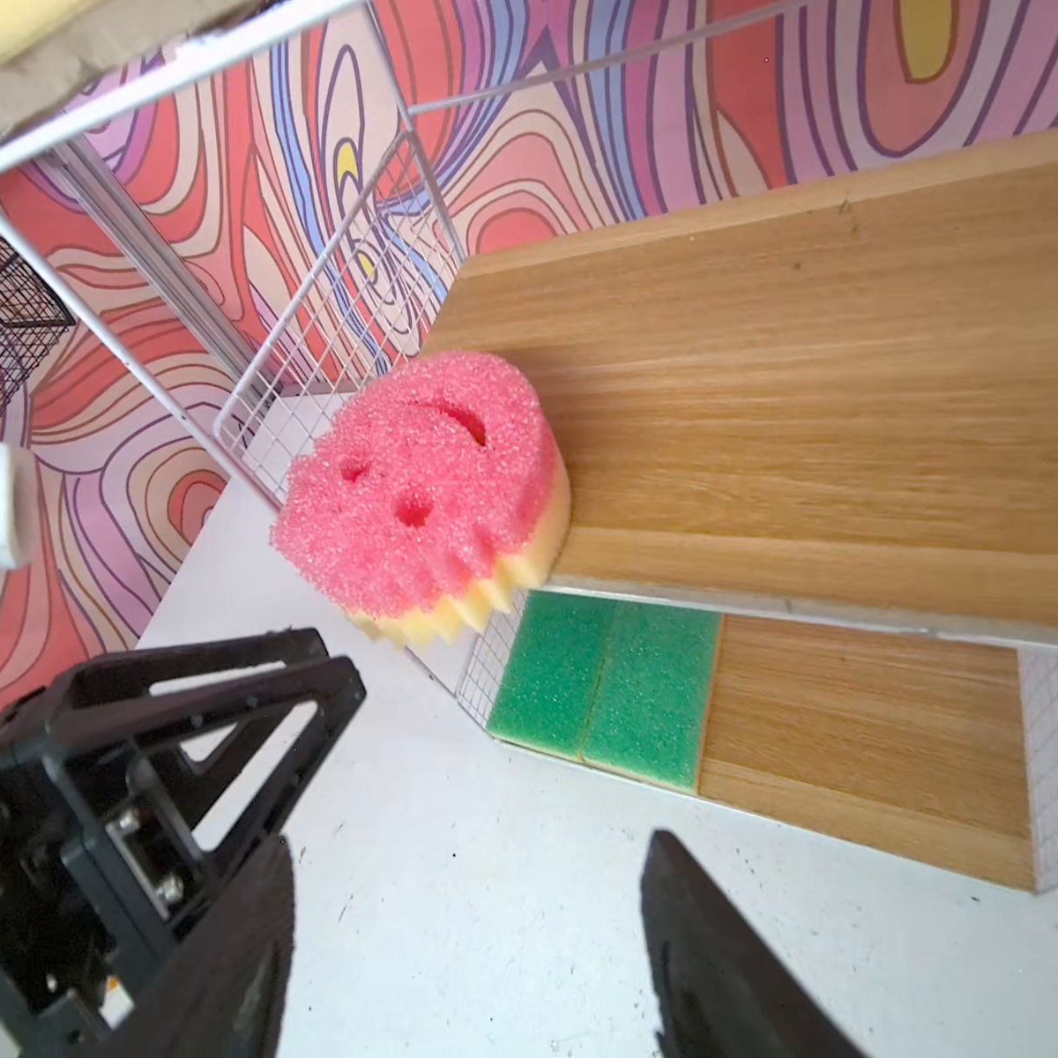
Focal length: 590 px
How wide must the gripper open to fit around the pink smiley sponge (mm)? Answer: roughly 95 mm
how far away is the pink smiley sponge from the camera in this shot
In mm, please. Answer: roughly 207 mm
